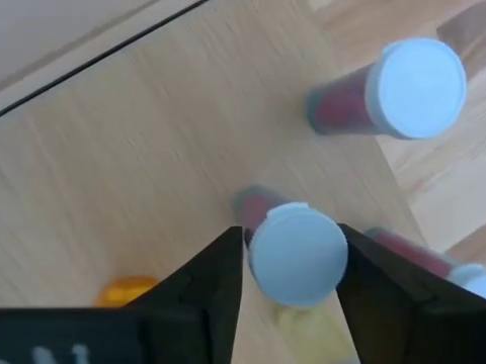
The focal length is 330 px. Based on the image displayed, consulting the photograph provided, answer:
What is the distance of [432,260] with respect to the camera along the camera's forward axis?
0.395ft

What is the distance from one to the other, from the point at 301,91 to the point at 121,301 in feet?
0.393

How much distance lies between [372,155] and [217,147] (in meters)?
0.073

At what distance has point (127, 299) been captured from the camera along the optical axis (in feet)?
0.464

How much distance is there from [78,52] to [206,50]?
7.7 cm

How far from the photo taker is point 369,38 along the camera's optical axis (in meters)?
0.194

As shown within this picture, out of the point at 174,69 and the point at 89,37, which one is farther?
the point at 89,37

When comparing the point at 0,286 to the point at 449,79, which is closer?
the point at 449,79

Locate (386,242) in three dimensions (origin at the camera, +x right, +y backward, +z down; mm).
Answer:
(66, -149, 28)

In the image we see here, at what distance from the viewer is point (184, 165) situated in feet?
0.465

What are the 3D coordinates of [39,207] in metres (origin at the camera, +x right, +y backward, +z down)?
(-0.081, -0.134, 0.010)

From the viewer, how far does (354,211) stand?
157 mm

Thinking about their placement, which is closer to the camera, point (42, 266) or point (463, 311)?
point (463, 311)

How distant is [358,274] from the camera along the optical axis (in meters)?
0.079

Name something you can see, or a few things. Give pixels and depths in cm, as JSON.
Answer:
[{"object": "white-capped red medicine bottle", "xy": [296, 251], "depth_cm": 8.1}, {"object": "light-wood shelf", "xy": [109, 192], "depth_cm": 13.8}]

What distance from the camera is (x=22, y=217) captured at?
134 mm

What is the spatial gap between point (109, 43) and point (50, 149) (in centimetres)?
7.1

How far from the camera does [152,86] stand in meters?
0.136
